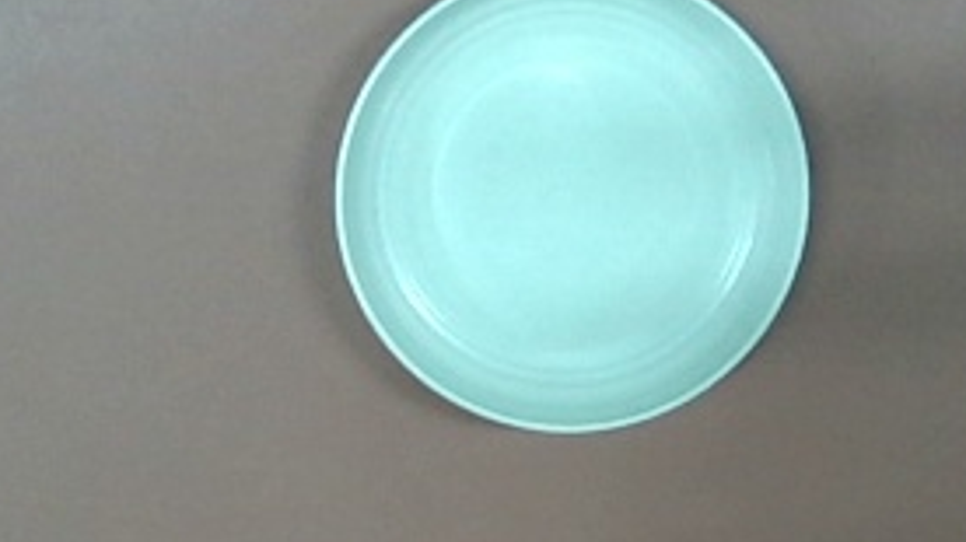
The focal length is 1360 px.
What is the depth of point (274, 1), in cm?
53.8
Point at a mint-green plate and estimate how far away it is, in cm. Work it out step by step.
Position in the image: (572, 173)
Opposite edges: (337, 197), (806, 197)
Apparent span = 806 - 337 = 469 px
Physical span ≈ 18.4 cm
Distance from the camera = focal length · physical span / apparent span = 1360 · 18.4 / 469 = 53.4 cm
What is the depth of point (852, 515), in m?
0.568
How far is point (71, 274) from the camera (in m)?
0.552
